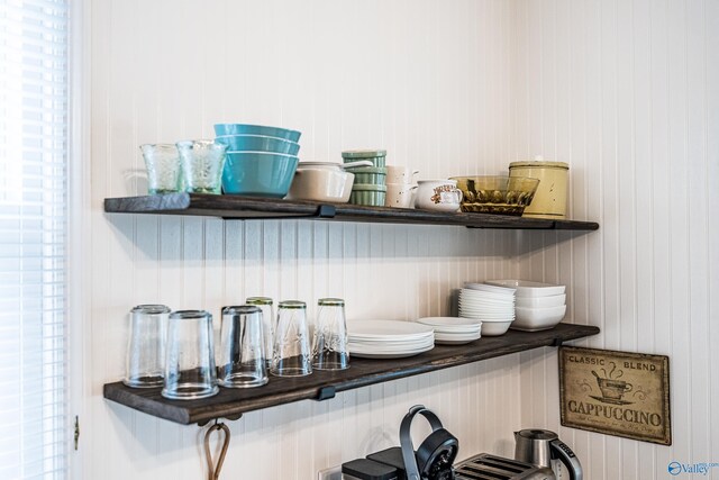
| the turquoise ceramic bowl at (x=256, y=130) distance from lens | 6.4 ft |
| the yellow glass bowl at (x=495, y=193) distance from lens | 8.6 ft |
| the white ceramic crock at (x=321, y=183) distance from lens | 6.9 ft |
